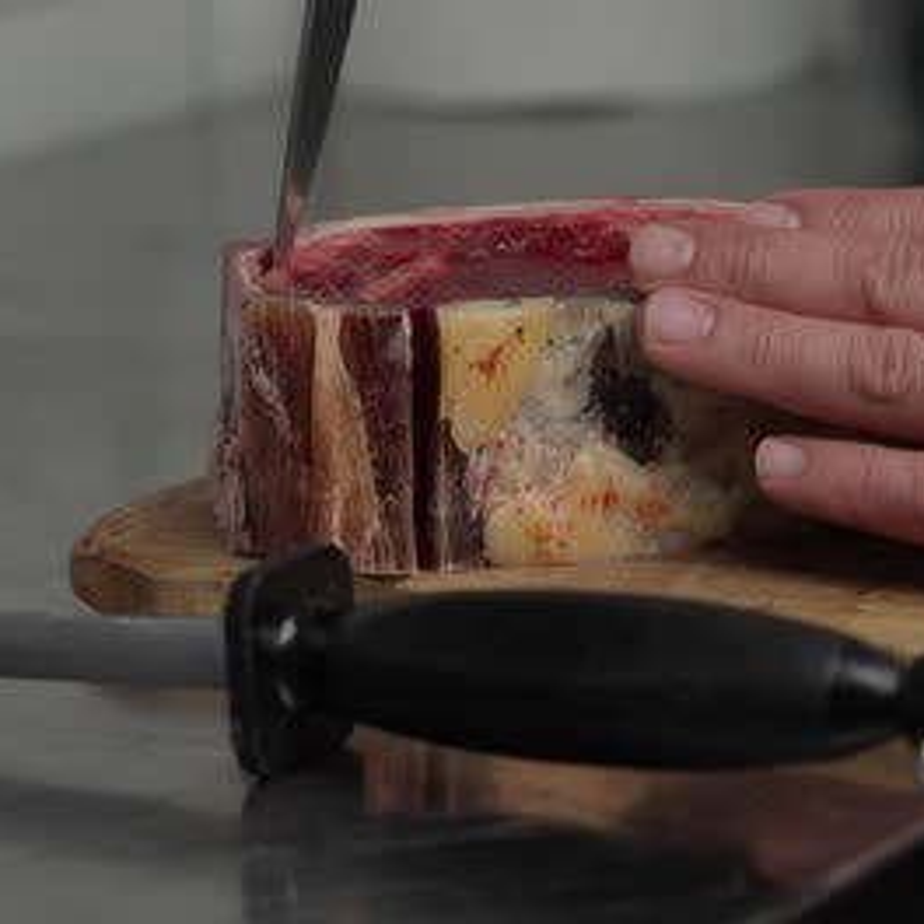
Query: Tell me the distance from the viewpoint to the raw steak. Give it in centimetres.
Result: 106.5
